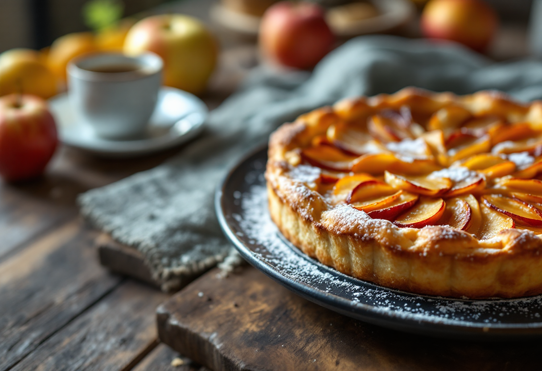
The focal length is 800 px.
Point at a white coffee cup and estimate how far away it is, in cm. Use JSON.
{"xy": [115, 92], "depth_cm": 65.2}
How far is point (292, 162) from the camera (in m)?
0.543
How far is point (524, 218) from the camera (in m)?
0.476
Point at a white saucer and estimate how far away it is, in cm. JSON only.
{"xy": [157, 138], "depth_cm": 69.1}
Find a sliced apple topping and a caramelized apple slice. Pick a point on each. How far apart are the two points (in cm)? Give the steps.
Sliced apple topping: pixel (419, 183), depth ≈ 51.7 cm
Caramelized apple slice: pixel (392, 164), depth ≈ 53.3 cm
Gap across the image ≈ 2.0 cm
Depth gap = 53.3 - 51.7 = 1.6 cm
Distance = √(gap across the image² + depth gap²) = √(2.0² + 1.6²) = 2.6 cm
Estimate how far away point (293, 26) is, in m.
0.821
